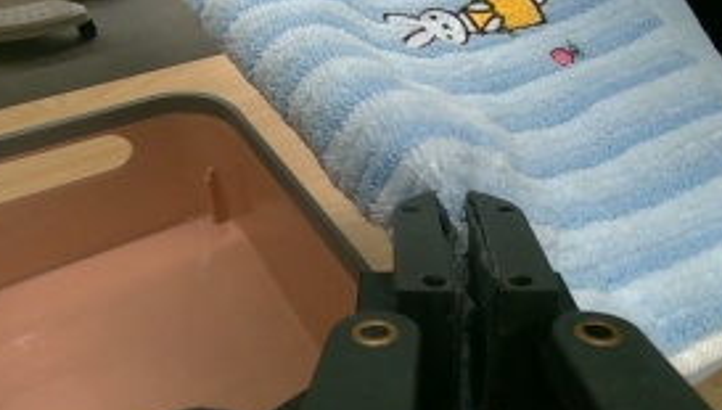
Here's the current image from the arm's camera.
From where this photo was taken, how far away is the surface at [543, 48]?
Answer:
18.0 centimeters
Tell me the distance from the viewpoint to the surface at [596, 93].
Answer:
17.2 centimeters
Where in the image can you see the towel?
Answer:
[572, 91]
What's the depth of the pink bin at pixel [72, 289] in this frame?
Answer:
32.9 centimeters
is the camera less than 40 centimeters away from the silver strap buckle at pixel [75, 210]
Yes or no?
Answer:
I don't see any silver strap buckle in this image.
